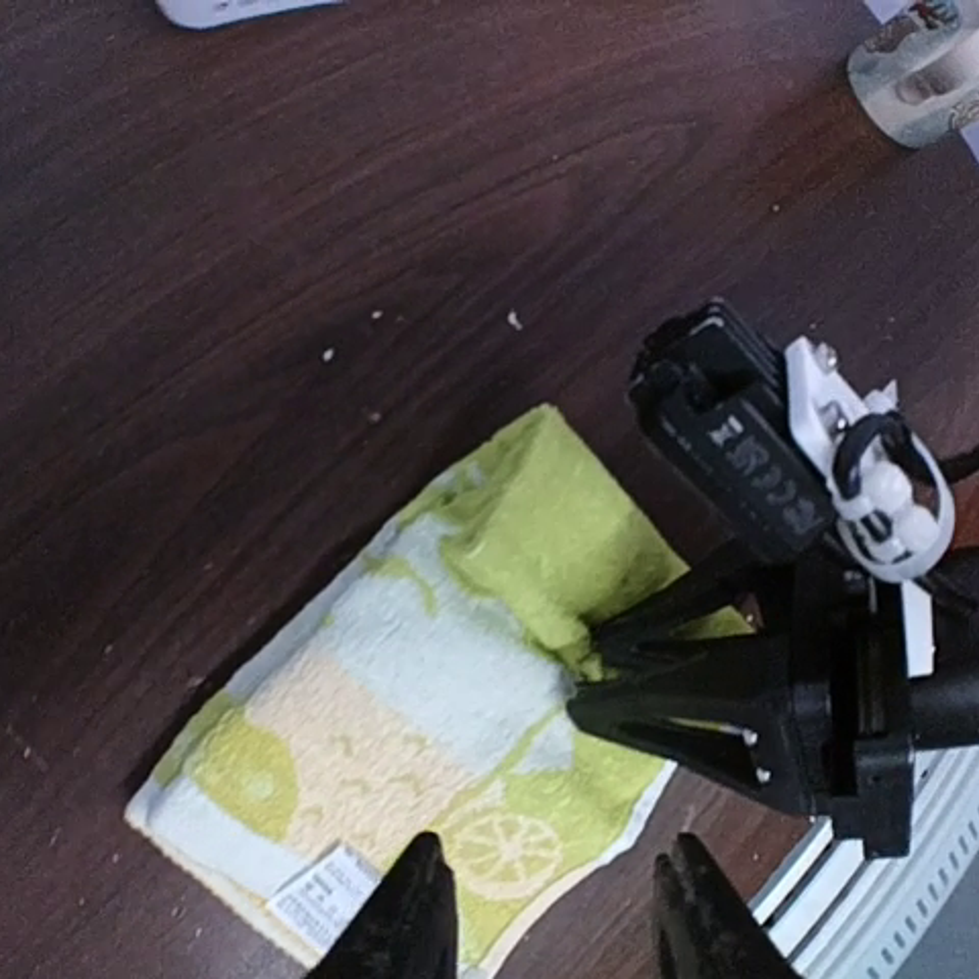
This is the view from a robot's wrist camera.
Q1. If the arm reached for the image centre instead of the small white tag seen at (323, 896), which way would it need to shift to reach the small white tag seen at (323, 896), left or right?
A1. left

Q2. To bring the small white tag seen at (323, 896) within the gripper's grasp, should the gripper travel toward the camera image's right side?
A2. no

